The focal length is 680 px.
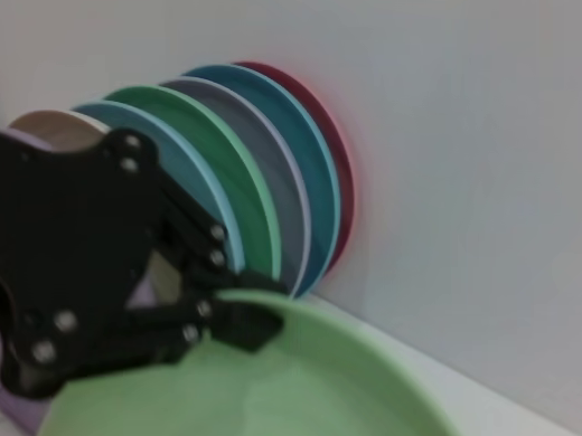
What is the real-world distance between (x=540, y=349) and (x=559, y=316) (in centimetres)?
3.2

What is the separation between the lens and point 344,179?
1.609 ft

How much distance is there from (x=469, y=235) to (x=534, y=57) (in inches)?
5.17

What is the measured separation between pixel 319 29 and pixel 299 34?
0.019 m

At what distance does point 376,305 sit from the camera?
556 millimetres

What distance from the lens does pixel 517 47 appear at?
1.360 feet

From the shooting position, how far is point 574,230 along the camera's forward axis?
433mm

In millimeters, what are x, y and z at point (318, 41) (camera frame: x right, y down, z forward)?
(20, -129, 497)

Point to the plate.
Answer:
(280, 417)

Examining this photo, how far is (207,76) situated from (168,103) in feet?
0.266

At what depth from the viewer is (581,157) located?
41.5cm

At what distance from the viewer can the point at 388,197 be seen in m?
0.509

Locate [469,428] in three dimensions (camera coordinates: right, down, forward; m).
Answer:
(0.126, 0.149, 0.477)

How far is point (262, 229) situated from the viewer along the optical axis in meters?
0.415

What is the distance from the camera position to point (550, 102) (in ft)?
1.360

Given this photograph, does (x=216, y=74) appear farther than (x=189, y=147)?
Yes

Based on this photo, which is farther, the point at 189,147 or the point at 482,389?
the point at 482,389
